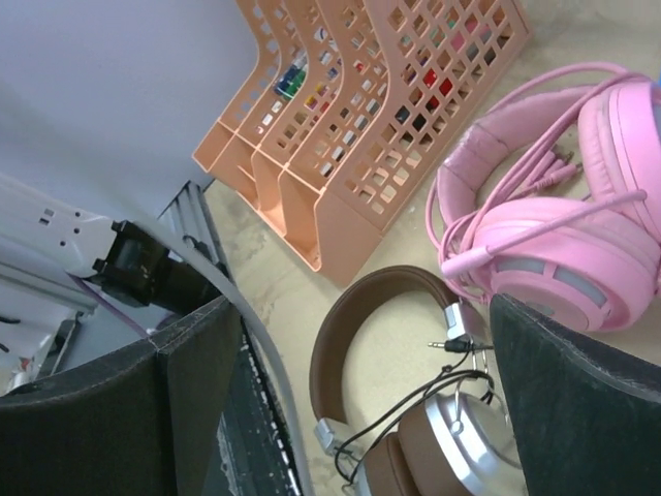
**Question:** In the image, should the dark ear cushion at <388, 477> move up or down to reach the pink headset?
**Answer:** up

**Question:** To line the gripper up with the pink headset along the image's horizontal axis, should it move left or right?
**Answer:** right

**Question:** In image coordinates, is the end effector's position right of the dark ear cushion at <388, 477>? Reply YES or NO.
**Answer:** NO

